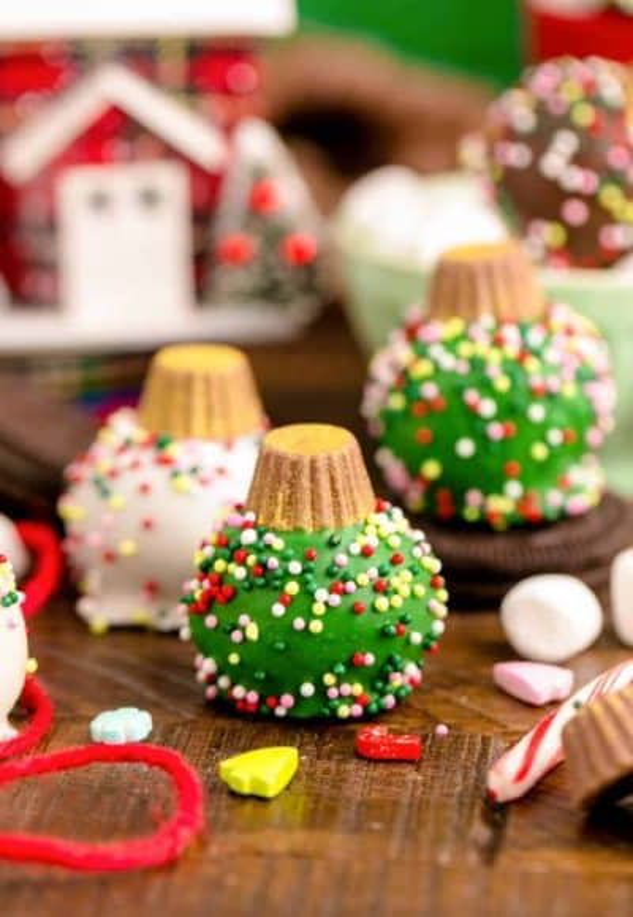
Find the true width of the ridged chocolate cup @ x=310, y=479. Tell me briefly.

The ridged chocolate cup @ x=310, y=479 has a width of 18 mm.

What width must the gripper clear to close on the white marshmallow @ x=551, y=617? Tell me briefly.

The white marshmallow @ x=551, y=617 is approximately 17 mm in width.

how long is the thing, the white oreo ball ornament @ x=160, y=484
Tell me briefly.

The longest visible dimension of the white oreo ball ornament @ x=160, y=484 is 53 mm.

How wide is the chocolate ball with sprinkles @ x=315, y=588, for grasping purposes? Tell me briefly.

The chocolate ball with sprinkles @ x=315, y=588 measures 41 mm across.

